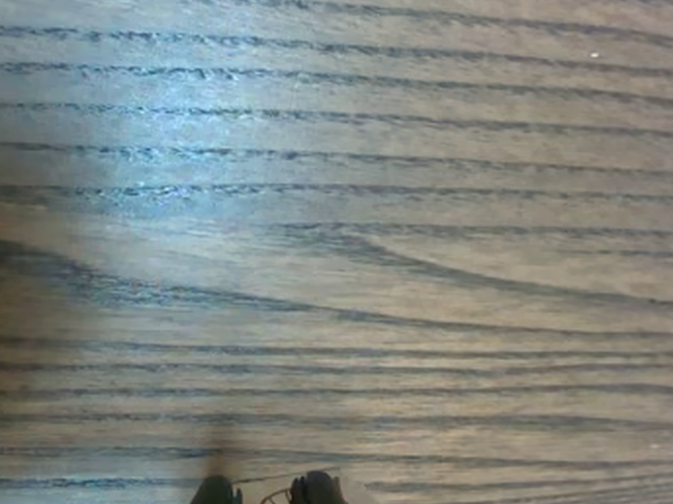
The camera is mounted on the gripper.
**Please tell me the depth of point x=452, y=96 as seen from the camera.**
~135 millimeters.

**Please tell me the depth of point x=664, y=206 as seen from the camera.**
~165 millimeters.

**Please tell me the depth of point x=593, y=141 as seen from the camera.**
~153 millimeters.

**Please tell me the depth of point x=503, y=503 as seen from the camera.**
~150 millimeters.

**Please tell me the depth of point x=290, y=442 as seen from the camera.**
~124 millimeters.

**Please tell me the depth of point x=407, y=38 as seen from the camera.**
~129 millimeters.

